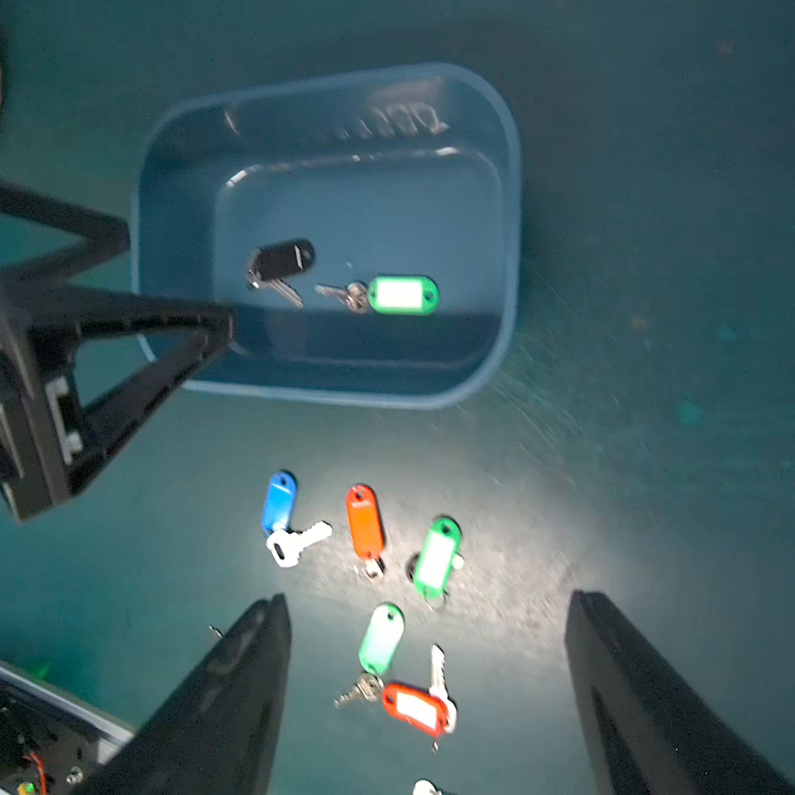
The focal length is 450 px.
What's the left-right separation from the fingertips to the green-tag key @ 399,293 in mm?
left by 18 millimetres
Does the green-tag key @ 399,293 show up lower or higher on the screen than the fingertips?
higher
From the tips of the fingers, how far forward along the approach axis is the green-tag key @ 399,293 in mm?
about 230 millimetres
